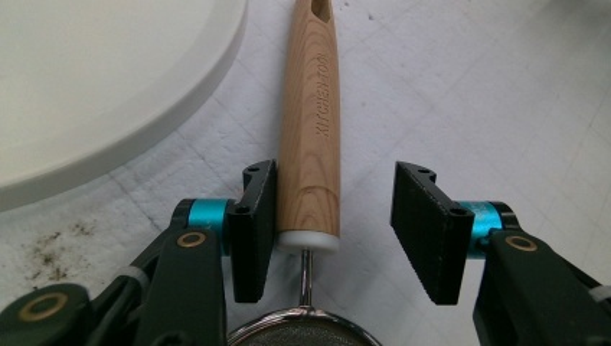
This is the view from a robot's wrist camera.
Distance of the surface at (x=303, y=97) relative to the handle located at (x=310, y=130) in mm? Just the number.
15
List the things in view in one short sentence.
A strainer with a wood-look handle, part of a round white object, and two black gripper jaws are in view over a pale, marked surface.
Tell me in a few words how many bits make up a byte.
Eight bits
Determine whether the surface at (x=352, y=30) is positioned at a distance of less than 400 mm from the camera.
yes
Tell me the distance from the viewpoint to the surface at (x=16, y=192). Use mm. Just the number.
85
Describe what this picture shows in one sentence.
A robot gripper's open black jaws are positioned on either side of a wood-look handle of a mesh strainer lying on a pale surface beside a round white object.
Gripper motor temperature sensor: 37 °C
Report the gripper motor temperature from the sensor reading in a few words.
37 °C
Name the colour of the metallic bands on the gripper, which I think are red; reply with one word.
Blue
What's the camera's distance to the handle located at (x=310, y=130) in mm? Just the number.
105
